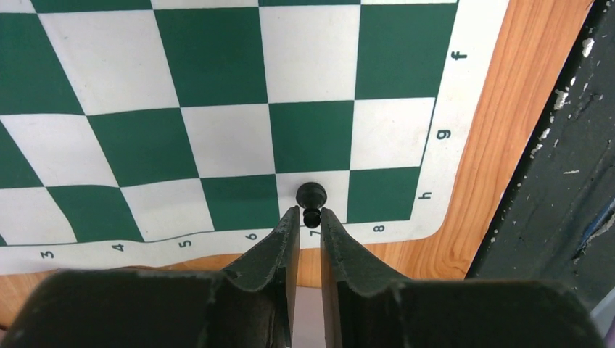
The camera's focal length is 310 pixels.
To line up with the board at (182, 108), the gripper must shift left.
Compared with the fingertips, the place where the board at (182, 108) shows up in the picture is higher.
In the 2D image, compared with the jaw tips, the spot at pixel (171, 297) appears lower.
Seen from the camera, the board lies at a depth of 0.13 m.
